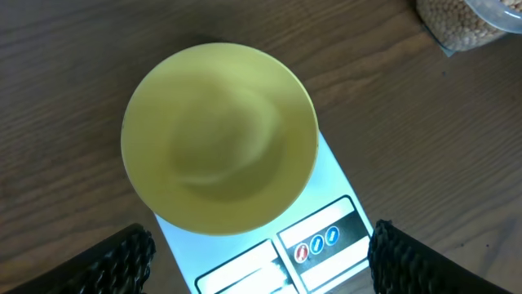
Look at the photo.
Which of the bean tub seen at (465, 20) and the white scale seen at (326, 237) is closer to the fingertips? white scale
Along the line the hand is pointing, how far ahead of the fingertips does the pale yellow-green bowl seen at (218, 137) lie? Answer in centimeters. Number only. 11.3
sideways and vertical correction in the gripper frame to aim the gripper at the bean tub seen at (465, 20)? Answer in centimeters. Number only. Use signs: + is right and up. [17.7, 7.1]
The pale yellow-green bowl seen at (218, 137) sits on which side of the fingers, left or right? left
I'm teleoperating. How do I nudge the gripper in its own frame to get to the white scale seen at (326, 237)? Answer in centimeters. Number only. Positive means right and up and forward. [5.2, -8.7, 9.0]
